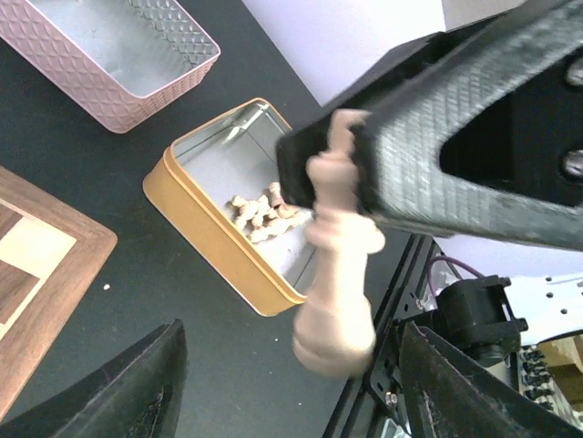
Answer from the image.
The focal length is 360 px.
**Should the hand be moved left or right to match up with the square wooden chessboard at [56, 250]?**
left

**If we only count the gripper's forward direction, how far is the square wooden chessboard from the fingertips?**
12.2 centimeters

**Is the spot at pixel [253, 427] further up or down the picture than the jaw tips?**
down

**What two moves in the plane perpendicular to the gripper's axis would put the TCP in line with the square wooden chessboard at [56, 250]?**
15.4 centimeters left and 4.3 centimeters down

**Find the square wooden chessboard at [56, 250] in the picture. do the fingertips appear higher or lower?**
lower

